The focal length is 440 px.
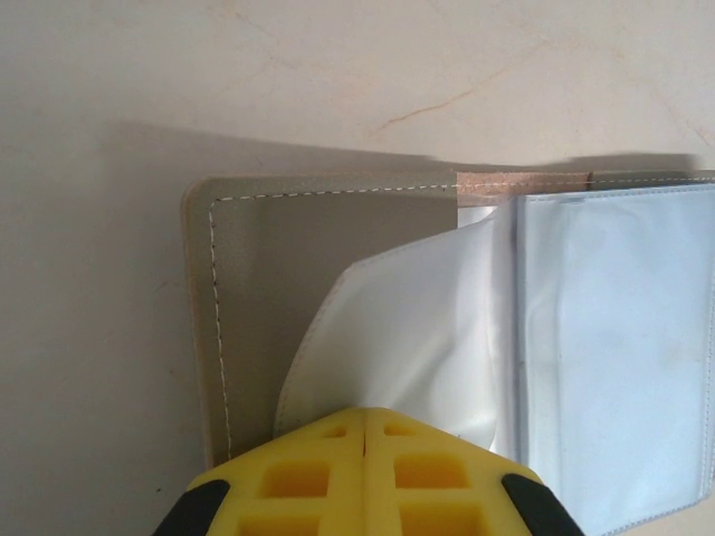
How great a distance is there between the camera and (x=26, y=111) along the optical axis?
6.8cm

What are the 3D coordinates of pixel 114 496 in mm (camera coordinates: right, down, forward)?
(-44, 41, 78)

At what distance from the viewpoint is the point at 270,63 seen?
0.269ft

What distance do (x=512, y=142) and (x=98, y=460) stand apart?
10.9 centimetres

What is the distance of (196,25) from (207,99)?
13mm

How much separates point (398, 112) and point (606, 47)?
0.222ft

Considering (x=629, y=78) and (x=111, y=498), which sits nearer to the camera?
(x=111, y=498)

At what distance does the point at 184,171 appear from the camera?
0.08 m

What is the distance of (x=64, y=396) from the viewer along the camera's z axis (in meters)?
0.07

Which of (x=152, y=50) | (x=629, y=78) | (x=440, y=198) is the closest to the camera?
(x=152, y=50)

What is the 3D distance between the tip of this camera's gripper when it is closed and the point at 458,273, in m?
0.04

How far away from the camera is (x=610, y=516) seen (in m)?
0.13

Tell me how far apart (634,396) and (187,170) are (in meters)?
0.13

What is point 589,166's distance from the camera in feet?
0.39

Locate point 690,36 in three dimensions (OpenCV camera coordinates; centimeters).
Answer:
(10.0, -6.9, 13.0)

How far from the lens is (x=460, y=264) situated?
100mm

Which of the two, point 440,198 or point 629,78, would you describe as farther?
point 629,78

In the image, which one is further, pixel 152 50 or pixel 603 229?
pixel 603 229

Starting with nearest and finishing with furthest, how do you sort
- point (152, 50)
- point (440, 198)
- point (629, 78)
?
point (152, 50) → point (440, 198) → point (629, 78)

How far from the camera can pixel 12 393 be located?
0.07m

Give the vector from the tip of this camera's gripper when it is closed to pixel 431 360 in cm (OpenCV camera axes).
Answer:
(1.5, -1.4, 0.6)

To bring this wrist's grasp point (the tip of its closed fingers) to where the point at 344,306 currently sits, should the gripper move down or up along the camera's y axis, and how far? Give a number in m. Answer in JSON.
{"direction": "up", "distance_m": 0.027}

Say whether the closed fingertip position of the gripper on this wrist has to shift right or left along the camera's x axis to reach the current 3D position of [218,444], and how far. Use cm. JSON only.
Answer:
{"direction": "left", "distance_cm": 2.8}

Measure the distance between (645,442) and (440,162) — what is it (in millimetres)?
106

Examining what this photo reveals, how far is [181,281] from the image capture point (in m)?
0.08

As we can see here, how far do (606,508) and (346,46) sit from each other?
0.471 ft

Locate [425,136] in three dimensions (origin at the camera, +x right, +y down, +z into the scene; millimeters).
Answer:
(15, -29, 97)
